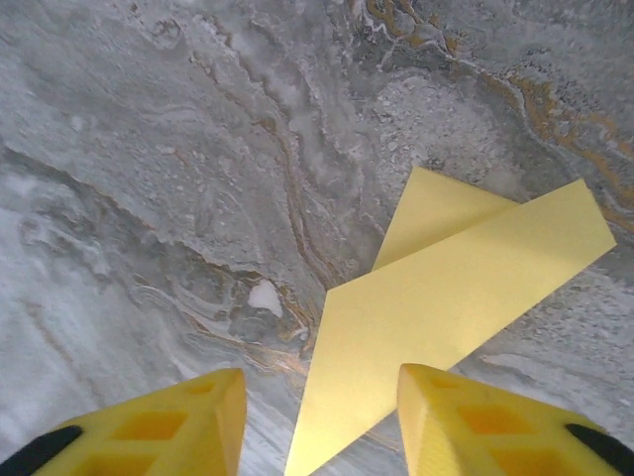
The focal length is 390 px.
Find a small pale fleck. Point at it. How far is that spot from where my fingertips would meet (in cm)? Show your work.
Where the fingertips would meet: at (322, 385), depth ≈ 9.3 cm
Small pale fleck: at (265, 296), depth ≈ 20.9 cm
Forward = object depth - fingertip depth = 20.9 - 9.3 = 11.6 cm
Right of the fingertips ≈ -2.9 cm
Down from the fingertips ≈ -0.4 cm
Straight-line distance = √(forward² + right² + down²) = √(11.6² + (-2.9)² + (-0.4)²) = 12.0 cm
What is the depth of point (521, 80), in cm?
14.9
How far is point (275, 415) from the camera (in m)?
0.215
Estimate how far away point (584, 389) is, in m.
0.151
